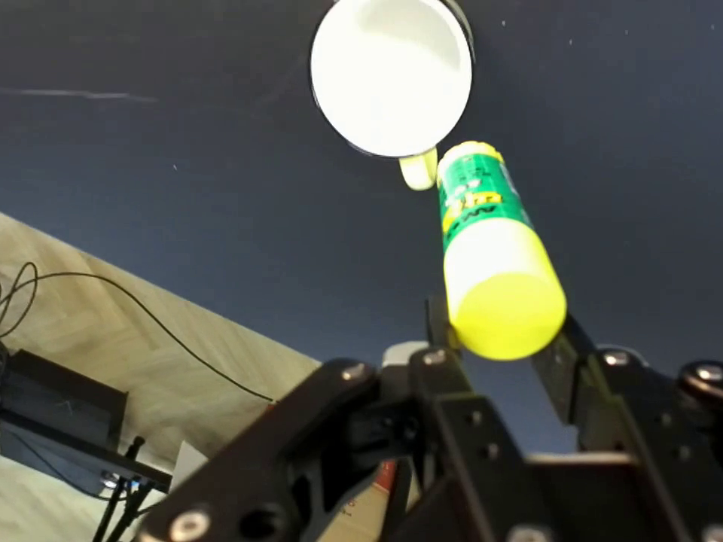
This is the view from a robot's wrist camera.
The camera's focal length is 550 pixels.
Given pixel 602,213 and the stick at 483,195, return the one closer to the camera.
the stick at 483,195
The stick at 483,195 to pixel 89,376, how far? Give it in inches.
approx. 74 inches
Is pixel 89,376 at a shallower depth than pixel 505,482? Yes or no?
no
pixel 4,159 or pixel 524,126 nearer to camera
pixel 524,126
